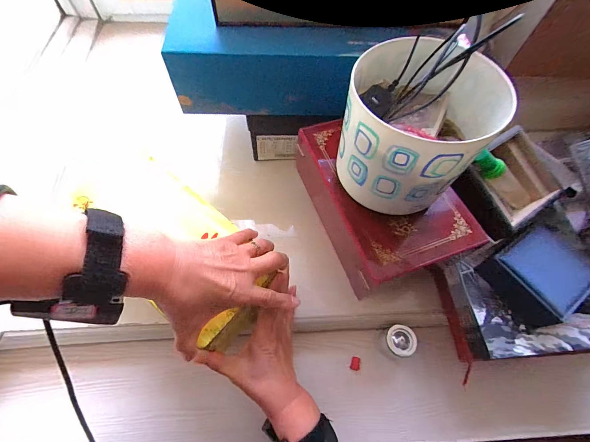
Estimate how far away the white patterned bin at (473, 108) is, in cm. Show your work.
Endpoints: (343, 116), (514, 116)
Physical size: about 17.5 cm
Size in the image = 514 - 343 = 171 px
Focal length: about 290 px
Distance = focal length * physical size / size in the image = 290 * 17.5 / 171 = 29.7 cm
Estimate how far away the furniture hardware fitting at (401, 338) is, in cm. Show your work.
Endpoints: (401, 324), (401, 357)
Physical size: about 4.5 cm
Size in the image = 357 - 324 = 33 px
Distance = focal length * physical size / size in the image = 290 * 4.5 / 33 = 39.5 cm
